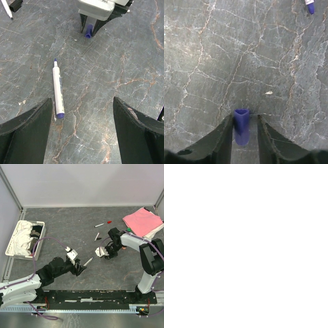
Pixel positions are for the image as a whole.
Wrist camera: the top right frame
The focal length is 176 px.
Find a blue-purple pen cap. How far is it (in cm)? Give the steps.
Position in the image: (241, 125)
Edges: (241, 108), (241, 145)
Span in the image = 145 − 108 = 37 px
Actual span ≈ 3.3 cm
Distance = focal length × actual span ÷ span in the image = 176 × 3.3 ÷ 37 = 15.7 cm
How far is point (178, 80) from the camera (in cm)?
14.0
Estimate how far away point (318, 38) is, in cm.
13.5
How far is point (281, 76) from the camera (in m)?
0.143
